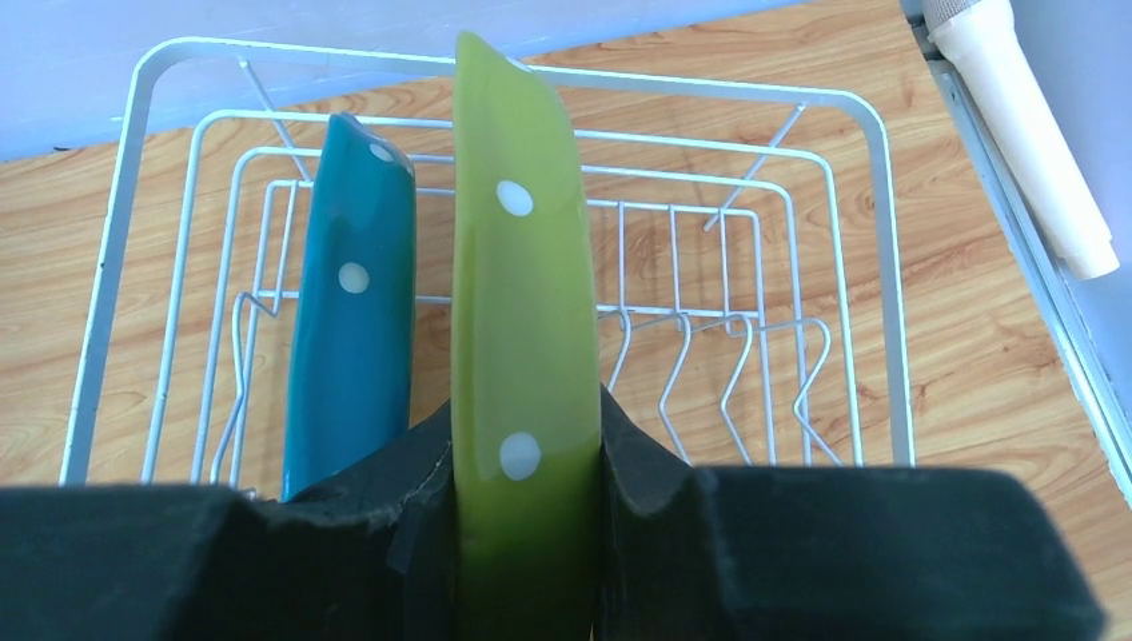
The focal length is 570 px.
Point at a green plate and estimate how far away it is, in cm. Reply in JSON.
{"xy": [525, 321], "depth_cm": 9.0}
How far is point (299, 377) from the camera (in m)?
0.12
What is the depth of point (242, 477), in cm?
29.5
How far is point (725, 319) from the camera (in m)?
0.34
